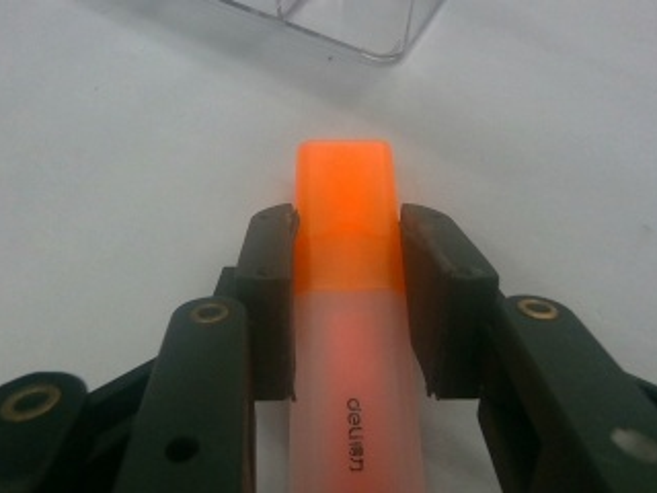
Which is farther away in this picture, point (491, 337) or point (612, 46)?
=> Point (612, 46).
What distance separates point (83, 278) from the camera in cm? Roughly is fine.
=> 11 centimetres.
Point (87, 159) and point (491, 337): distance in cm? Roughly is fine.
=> 12 centimetres.
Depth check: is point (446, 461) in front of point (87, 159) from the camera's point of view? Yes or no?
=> Yes.
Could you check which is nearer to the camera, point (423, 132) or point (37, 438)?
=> Point (37, 438).
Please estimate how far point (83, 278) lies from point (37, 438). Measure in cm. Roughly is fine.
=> 7 centimetres.
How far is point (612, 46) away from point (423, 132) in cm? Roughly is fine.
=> 8 centimetres.
